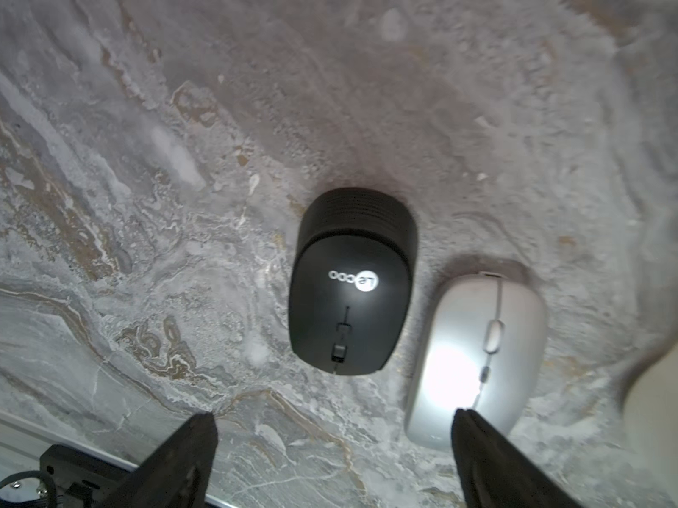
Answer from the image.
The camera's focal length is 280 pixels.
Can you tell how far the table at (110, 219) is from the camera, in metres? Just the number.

0.154

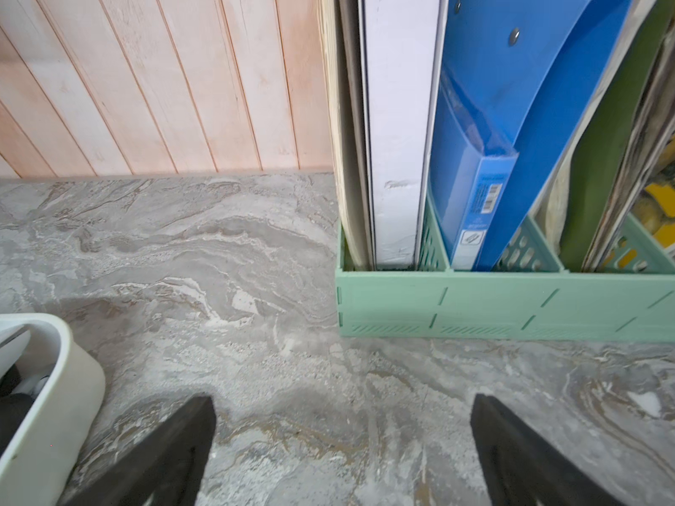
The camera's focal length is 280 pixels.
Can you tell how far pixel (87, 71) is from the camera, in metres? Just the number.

0.397

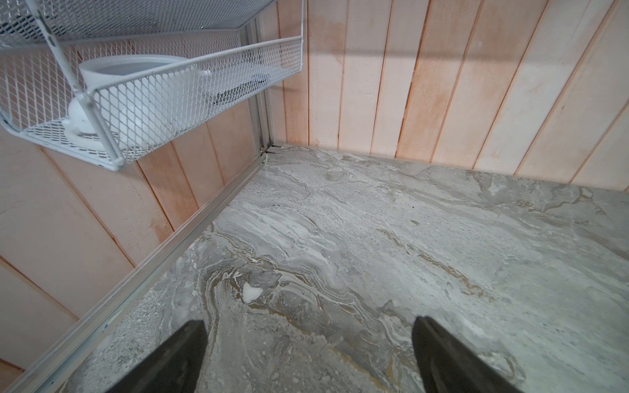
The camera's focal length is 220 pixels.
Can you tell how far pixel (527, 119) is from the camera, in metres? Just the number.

0.339

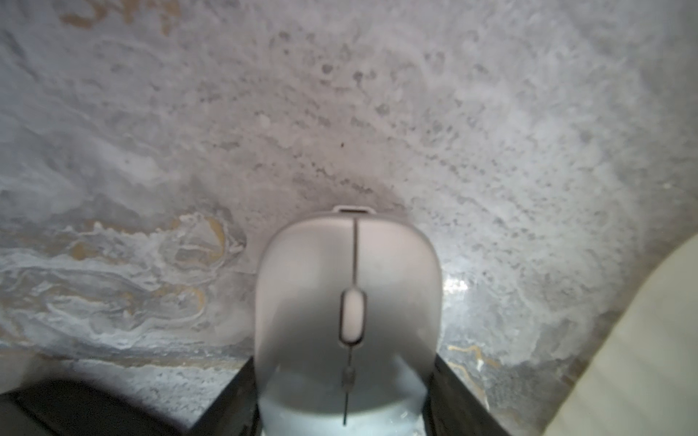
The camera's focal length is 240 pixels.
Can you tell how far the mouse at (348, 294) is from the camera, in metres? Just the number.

0.062

